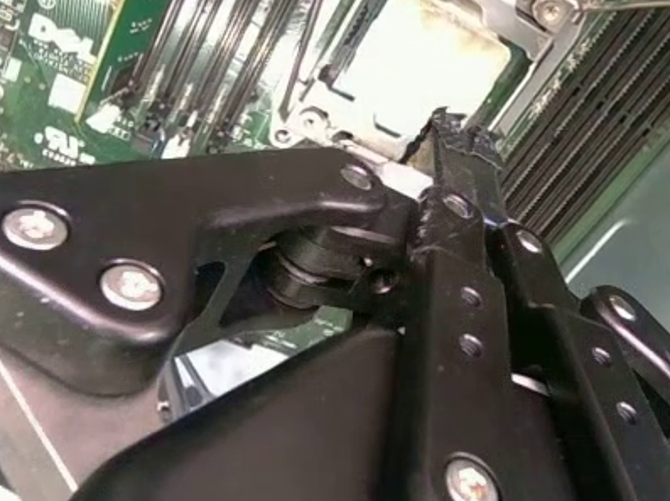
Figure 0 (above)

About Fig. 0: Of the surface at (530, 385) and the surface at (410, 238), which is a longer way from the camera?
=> The surface at (410, 238).
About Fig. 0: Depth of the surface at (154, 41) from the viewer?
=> 208 millimetres.
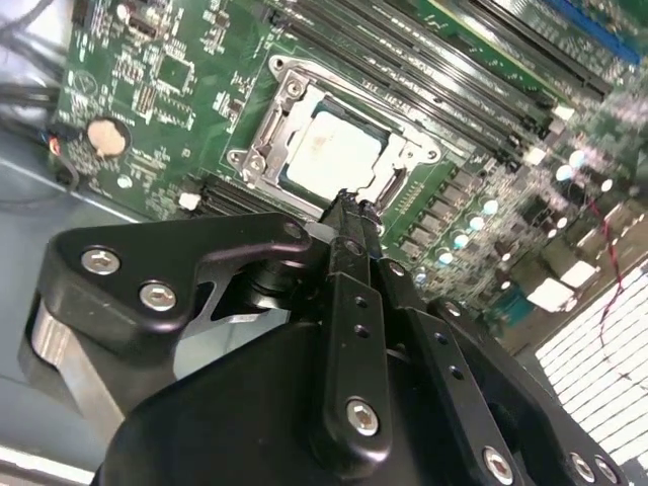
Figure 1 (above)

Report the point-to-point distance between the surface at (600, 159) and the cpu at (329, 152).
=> 149 millimetres.
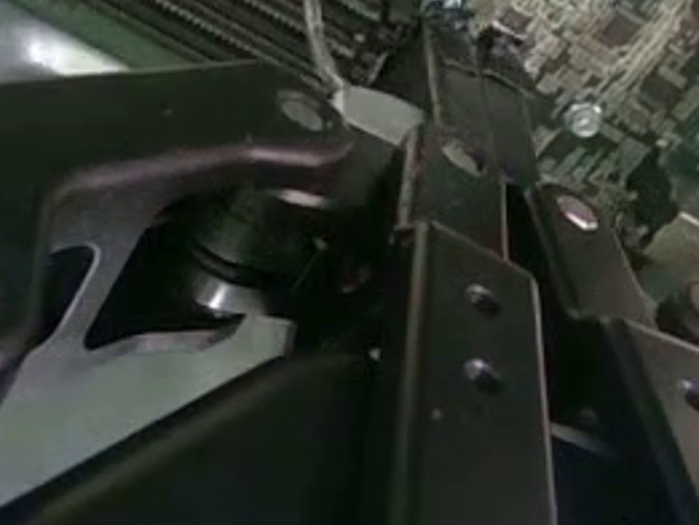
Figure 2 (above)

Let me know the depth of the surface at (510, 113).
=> 140 millimetres.
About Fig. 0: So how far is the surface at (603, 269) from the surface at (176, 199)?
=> 191 millimetres.
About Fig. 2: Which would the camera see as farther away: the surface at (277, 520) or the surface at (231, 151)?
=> The surface at (231, 151).
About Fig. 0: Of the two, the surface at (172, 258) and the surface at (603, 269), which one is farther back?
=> The surface at (603, 269).
